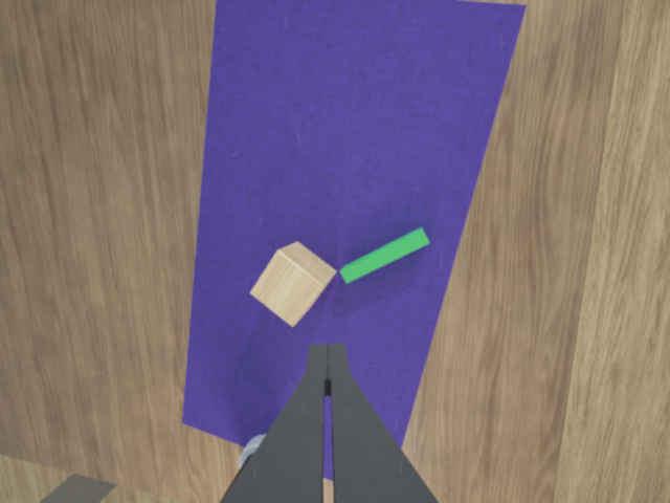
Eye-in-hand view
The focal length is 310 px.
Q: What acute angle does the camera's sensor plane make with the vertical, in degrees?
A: around 73°
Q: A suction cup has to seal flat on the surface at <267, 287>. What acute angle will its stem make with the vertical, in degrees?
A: around 0°
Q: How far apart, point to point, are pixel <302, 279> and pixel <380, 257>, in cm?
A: around 8.8 cm
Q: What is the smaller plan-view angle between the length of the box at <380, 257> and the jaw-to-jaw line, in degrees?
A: around 29°
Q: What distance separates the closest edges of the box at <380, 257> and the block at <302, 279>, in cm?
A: around 1.3 cm
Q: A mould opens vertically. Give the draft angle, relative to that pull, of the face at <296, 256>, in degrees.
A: around 0°
